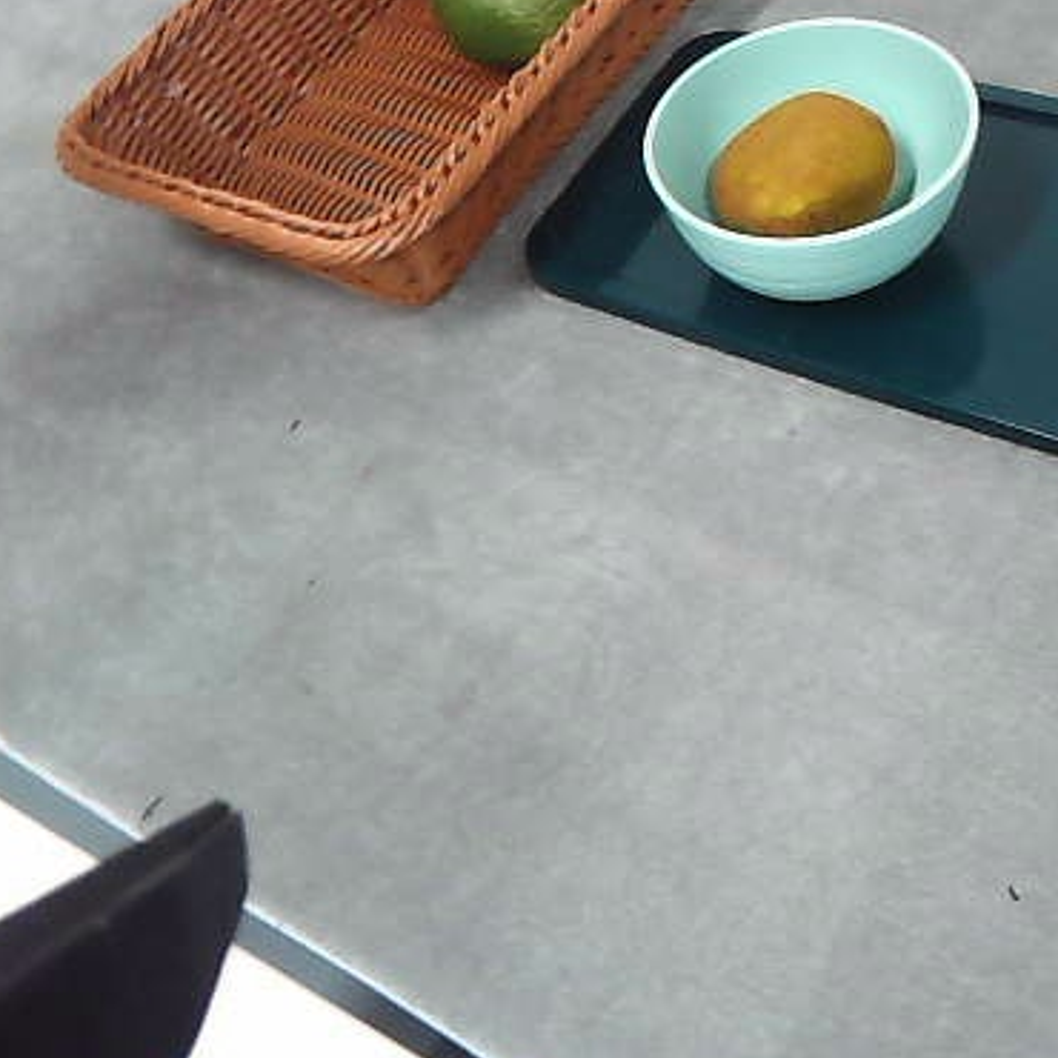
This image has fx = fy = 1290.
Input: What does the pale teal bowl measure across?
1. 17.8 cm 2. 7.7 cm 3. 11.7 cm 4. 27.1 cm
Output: 3
